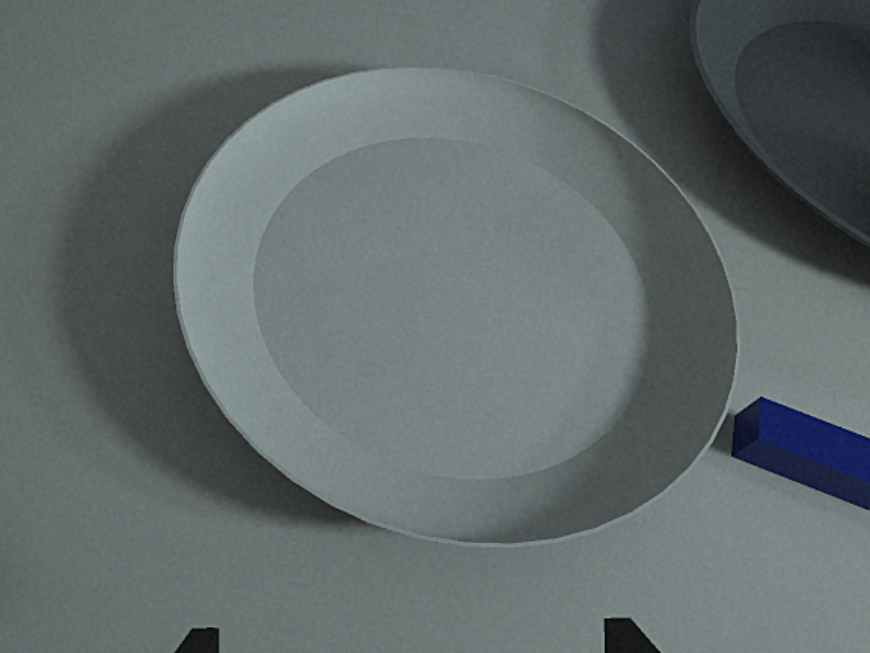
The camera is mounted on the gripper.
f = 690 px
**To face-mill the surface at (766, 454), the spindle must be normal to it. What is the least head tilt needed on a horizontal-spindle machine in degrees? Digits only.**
0

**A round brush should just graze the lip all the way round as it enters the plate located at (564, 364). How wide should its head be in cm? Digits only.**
20.2

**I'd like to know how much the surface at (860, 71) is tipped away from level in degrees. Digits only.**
0

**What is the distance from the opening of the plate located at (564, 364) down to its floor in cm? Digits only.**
1.8

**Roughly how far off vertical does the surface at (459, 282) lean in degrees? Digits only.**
90

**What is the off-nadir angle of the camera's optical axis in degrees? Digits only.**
32

